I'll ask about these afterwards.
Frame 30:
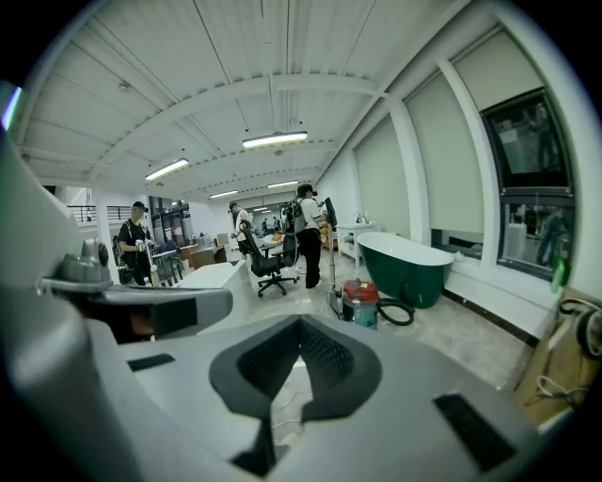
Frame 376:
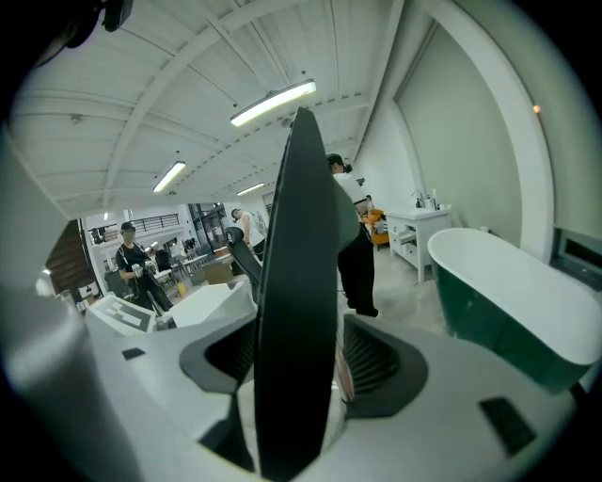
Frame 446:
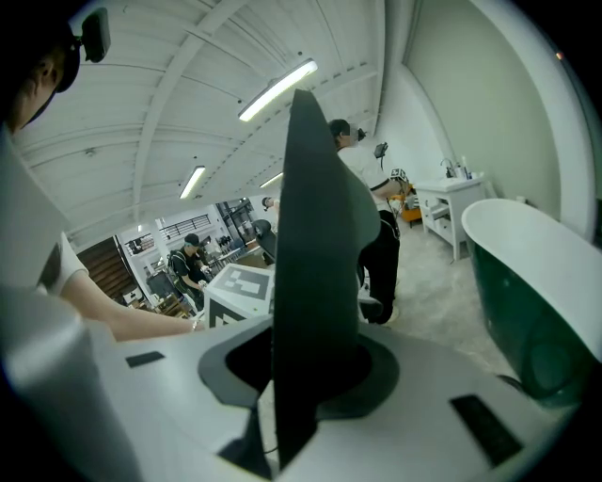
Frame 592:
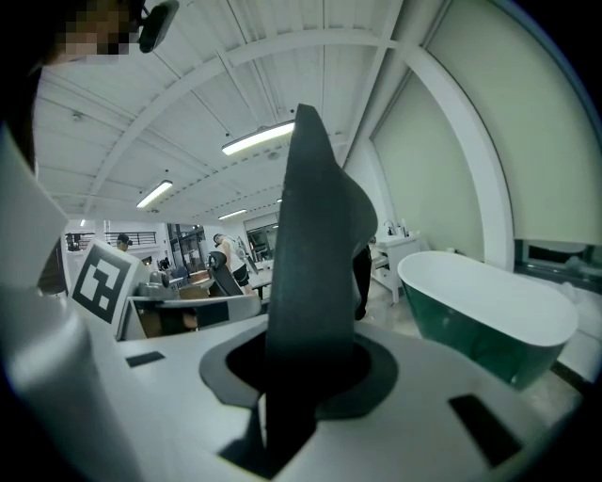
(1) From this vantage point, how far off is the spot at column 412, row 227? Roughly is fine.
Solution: 1.8 m.
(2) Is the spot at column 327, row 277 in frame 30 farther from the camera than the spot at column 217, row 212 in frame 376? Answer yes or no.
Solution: No.
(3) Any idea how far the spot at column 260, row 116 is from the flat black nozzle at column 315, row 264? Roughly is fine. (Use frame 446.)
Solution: 3.0 m.
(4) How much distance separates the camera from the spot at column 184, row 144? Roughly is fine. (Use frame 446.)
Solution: 1.7 m.
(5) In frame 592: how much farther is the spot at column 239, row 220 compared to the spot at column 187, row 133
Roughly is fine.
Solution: 3.3 m.
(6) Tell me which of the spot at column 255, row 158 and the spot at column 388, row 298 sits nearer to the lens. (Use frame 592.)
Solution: The spot at column 388, row 298.
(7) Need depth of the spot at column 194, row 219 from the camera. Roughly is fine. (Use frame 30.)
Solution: 4.8 m.
